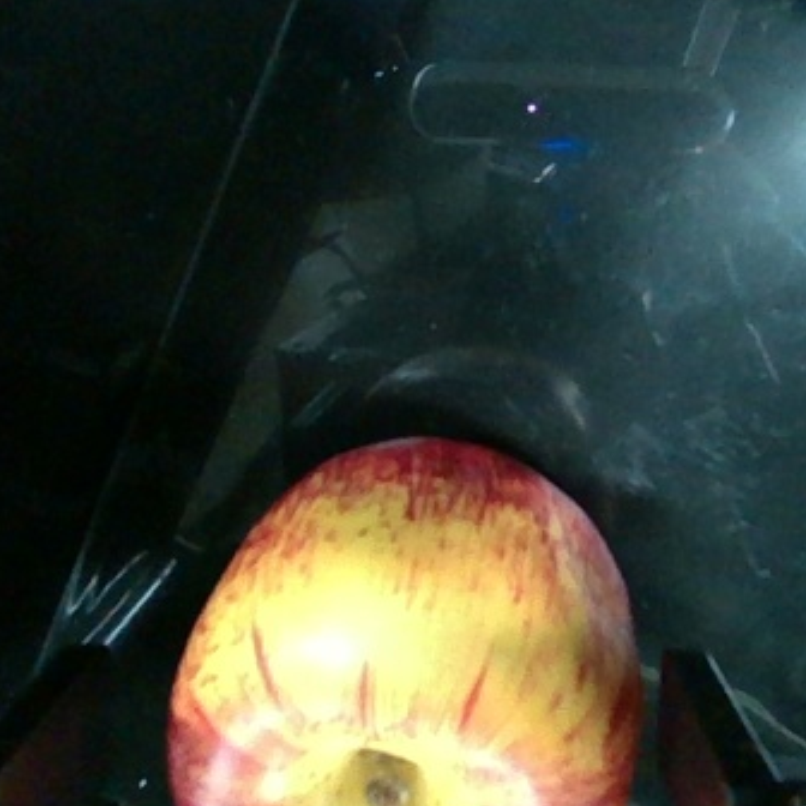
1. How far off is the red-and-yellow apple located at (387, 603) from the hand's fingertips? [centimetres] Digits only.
5.7
